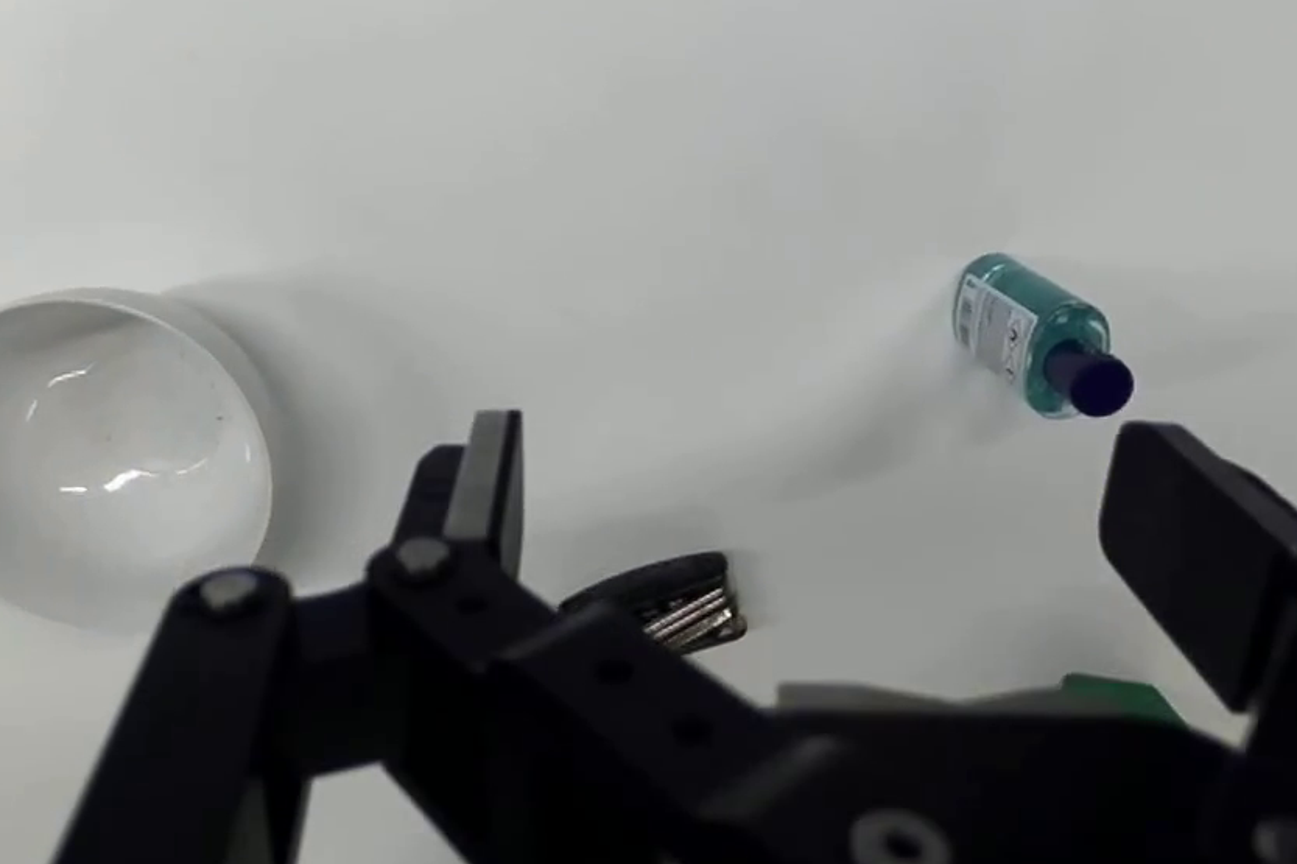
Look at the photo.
Fingers open to 0.019 metres. Is the bottle too wide for them?
Yes.

Measured against the bottle, does the white bowl located at x=89, y=474 sit left or right in the frame?
Left.

Measured against the dark cap located at x=1086, y=372, does the white bowl located at x=89, y=474 sit left or right in the frame?
Left.

In the image, to move the bottle to the white bowl located at x=89, y=474, is the direction down or up?
Down.

